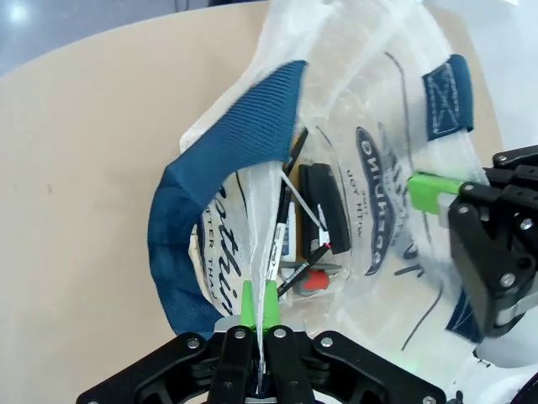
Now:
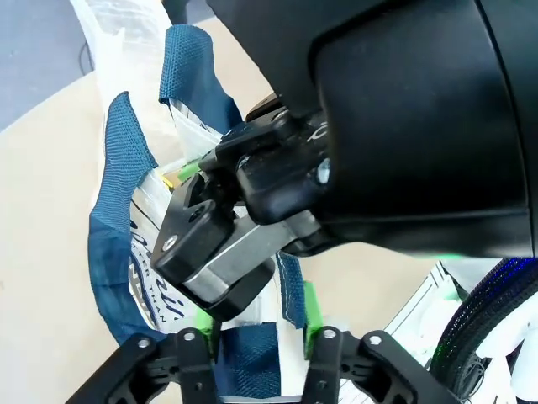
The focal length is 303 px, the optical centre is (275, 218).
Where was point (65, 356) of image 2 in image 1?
[92, 277]
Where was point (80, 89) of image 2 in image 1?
[196, 17]
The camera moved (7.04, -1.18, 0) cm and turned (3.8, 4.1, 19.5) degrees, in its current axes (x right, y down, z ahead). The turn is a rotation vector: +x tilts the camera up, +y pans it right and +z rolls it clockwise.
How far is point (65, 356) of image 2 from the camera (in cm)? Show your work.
Same point in image 1: (92, 277)
Lens distortion: too large to triangulate
Estimated depth ≈ 31.4 cm
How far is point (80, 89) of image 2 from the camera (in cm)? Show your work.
Same point in image 1: (196, 17)
Lens distortion: too large to triangulate
Estimated depth ≈ 36.4 cm
